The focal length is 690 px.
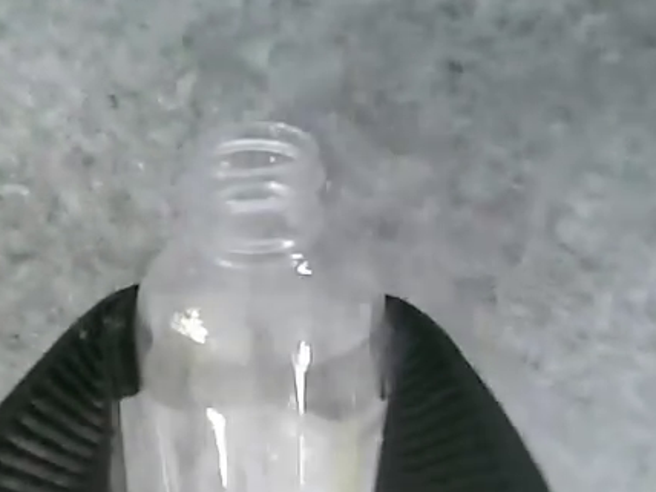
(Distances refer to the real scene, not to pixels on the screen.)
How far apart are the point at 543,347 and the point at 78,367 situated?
10.8cm

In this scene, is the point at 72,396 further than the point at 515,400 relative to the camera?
No

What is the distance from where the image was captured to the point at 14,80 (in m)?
0.14

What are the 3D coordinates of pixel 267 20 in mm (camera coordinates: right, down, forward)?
(-12, -43, 129)

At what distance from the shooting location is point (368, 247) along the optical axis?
0.503ft

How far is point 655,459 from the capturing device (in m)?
0.18

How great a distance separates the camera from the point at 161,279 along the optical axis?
5.44 inches

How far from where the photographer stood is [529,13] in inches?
4.99

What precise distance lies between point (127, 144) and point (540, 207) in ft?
0.29

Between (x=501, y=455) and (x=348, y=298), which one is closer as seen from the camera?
(x=501, y=455)

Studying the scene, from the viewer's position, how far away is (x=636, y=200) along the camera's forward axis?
0.15 m

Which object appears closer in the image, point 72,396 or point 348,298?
point 72,396

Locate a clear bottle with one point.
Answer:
(255, 344)

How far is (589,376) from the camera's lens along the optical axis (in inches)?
6.72

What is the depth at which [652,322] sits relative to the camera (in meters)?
0.16

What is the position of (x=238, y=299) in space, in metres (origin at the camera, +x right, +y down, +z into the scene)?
(-0.018, 0.011, 0.138)

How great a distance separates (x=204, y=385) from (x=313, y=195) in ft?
0.14
